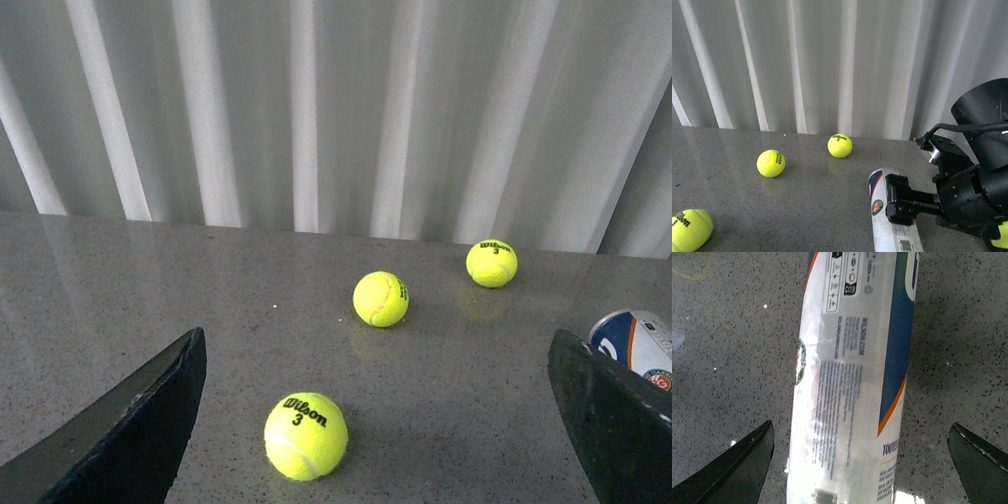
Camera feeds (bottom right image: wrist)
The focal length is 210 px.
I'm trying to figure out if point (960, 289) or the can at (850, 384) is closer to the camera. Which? The can at (850, 384).
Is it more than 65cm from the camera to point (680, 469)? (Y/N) N.
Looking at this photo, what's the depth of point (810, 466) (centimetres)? 12.0cm.
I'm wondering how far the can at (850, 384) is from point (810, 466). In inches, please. 2.1in.
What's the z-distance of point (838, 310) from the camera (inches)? 4.4in.
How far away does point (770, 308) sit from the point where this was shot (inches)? 8.4in.
